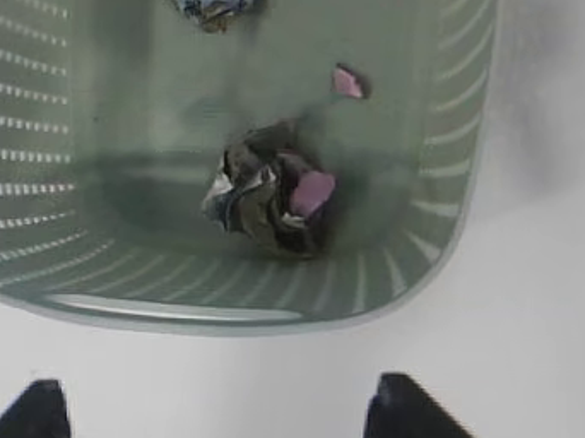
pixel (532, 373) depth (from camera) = 28.5 centimetres
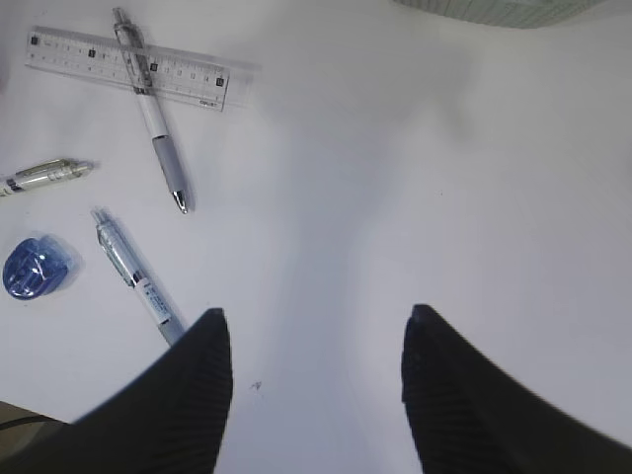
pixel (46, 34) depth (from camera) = 35.2 centimetres
